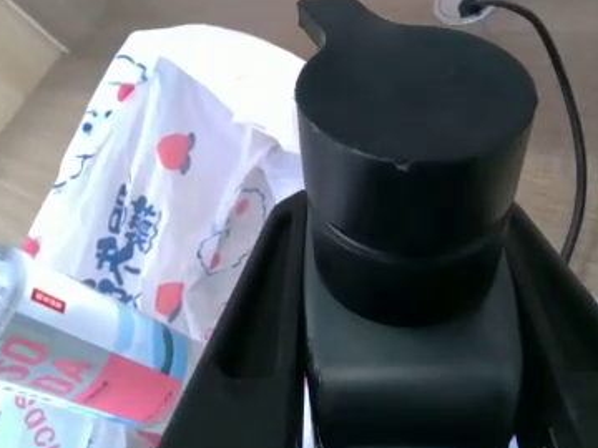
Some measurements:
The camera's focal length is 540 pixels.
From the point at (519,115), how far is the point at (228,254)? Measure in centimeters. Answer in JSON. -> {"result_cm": 33.1}
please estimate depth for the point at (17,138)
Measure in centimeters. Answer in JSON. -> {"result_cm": 69.8}
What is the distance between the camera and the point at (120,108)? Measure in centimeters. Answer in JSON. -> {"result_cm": 35.2}
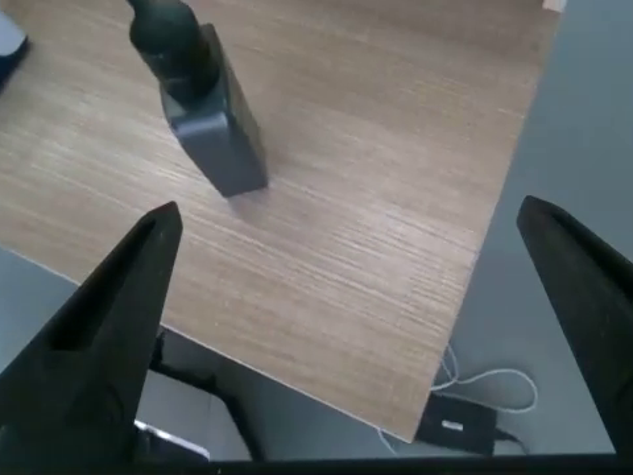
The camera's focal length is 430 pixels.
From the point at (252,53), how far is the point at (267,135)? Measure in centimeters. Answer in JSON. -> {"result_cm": 7.7}
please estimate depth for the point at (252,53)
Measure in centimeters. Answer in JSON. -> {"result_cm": 34.9}
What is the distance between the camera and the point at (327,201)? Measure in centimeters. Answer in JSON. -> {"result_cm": 30.5}
